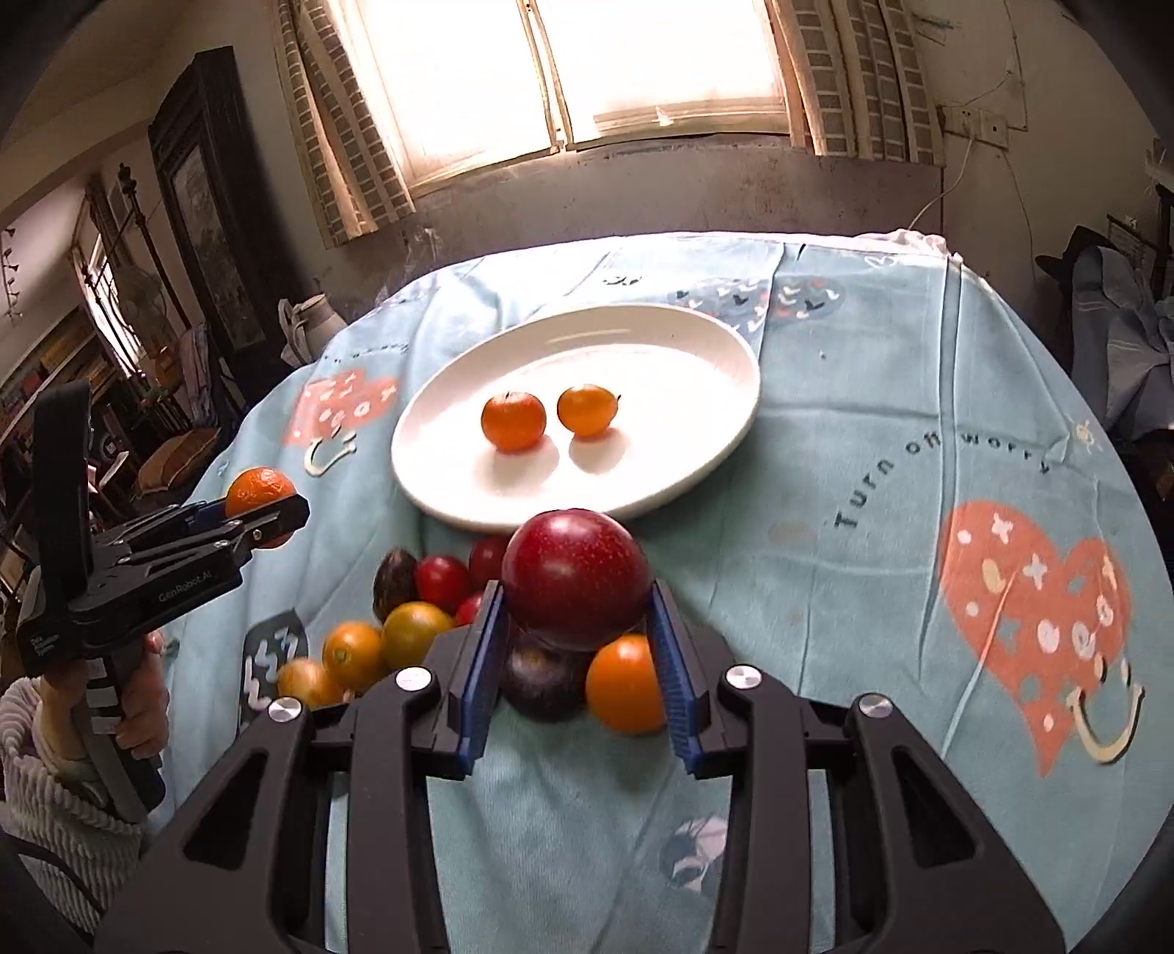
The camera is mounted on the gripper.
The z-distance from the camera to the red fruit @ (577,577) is 4 inches.
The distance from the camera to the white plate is 13 inches.
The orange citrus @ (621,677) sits 6 inches from the camera.
